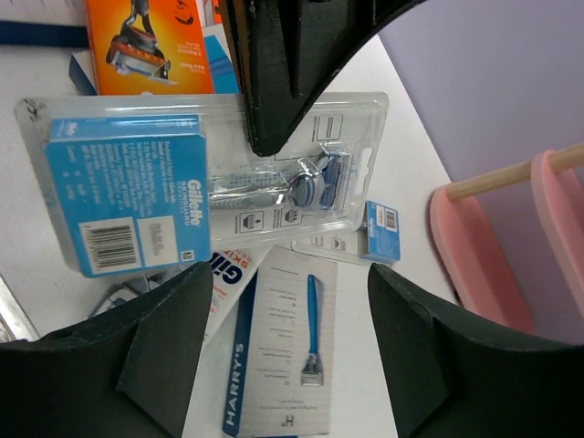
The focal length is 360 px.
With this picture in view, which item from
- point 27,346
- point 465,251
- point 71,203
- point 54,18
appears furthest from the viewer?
point 465,251

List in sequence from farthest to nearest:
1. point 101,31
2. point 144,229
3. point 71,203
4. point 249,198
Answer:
point 101,31, point 249,198, point 144,229, point 71,203

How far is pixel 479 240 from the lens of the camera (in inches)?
27.00

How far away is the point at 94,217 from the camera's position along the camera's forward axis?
17.2 centimetres

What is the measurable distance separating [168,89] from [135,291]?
178mm

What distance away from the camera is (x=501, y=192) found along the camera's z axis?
687mm

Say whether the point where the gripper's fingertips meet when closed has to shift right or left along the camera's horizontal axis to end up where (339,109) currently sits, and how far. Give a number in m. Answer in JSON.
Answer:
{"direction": "right", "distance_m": 0.032}

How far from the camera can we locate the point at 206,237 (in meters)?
0.202

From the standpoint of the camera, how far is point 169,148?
16.5 cm

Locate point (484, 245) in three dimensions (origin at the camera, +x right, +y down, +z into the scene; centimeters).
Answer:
(38.0, 5.5, 69.5)

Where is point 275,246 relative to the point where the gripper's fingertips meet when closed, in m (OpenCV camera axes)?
(-0.014, 0.013, 0.247)

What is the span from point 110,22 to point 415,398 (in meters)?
0.343

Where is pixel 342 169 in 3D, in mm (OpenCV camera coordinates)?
(33, -30, 225)

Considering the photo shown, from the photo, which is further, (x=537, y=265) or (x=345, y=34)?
(x=537, y=265)

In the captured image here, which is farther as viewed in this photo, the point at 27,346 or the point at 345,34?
the point at 345,34

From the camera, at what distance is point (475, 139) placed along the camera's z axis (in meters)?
0.672

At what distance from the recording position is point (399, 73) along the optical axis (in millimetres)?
714

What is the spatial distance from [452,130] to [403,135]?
4.30 inches

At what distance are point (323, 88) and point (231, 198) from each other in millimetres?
77

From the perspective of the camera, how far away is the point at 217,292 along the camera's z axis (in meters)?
0.348

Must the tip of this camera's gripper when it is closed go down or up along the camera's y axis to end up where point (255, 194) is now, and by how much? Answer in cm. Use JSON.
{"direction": "up", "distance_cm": 3.2}

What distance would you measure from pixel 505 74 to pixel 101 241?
667 millimetres

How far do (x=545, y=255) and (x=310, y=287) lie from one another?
53.5 centimetres

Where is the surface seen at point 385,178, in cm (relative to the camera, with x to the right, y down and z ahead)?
(15.9, -6.6, 60.0)

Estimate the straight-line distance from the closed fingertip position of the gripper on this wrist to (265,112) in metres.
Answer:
0.078

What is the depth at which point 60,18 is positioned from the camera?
1.046 ft
